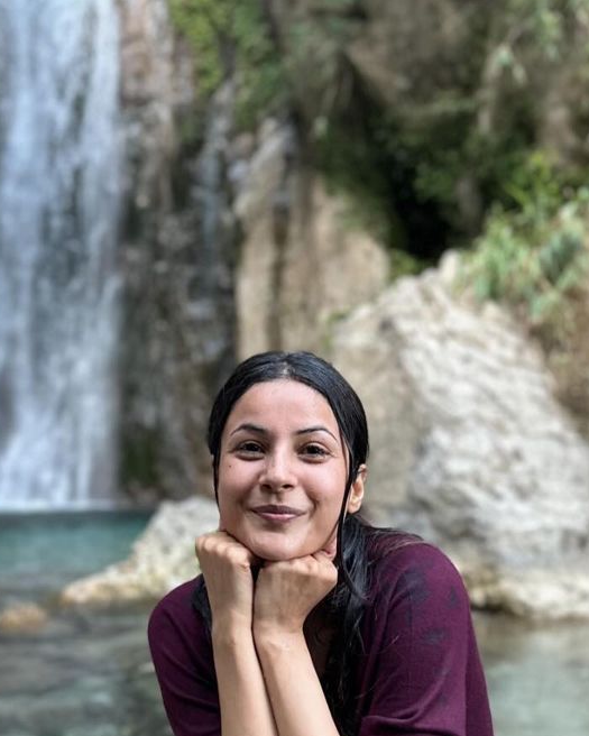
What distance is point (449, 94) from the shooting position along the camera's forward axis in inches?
486

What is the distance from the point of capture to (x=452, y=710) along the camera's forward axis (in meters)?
1.88

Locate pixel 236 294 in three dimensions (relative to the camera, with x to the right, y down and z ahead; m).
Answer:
(-0.76, -0.95, 15.90)

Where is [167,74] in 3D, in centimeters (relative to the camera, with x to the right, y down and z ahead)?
(-186, -431, 1804)

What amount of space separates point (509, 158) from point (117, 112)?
8119mm

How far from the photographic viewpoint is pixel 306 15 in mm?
14088

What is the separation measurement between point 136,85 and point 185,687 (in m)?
16.8

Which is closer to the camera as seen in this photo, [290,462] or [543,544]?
[290,462]

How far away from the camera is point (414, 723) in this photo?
184 centimetres

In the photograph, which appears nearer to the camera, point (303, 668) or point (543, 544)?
point (303, 668)

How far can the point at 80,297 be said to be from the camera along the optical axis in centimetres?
1745

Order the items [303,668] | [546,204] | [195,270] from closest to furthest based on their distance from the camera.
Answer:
1. [303,668]
2. [546,204]
3. [195,270]

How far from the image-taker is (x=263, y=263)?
14.2 meters

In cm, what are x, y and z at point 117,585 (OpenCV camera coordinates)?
(-136, 166, 941)

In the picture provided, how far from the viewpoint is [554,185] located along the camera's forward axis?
10822 mm

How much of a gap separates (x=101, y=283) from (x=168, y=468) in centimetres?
285

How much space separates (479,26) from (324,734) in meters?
11.3

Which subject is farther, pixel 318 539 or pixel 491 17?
pixel 491 17

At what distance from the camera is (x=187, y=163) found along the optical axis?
17449 millimetres

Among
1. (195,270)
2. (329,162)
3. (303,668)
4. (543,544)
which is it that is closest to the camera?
(303,668)

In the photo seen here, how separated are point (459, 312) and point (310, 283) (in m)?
3.66

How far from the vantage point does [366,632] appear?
76.9 inches

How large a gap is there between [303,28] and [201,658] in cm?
1218
